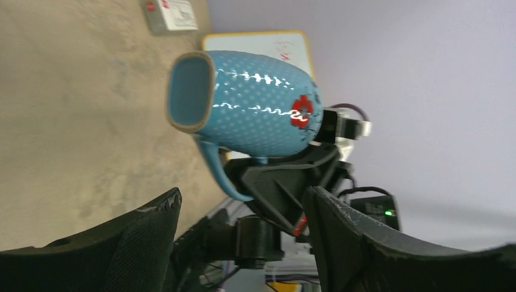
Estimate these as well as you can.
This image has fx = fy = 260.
If the photo is rotated 90 degrees clockwise, which ends up farther right: the mug or the handle? the mug
If the photo is cropped starting at the upper edge, would the mug be removed before the handle? yes
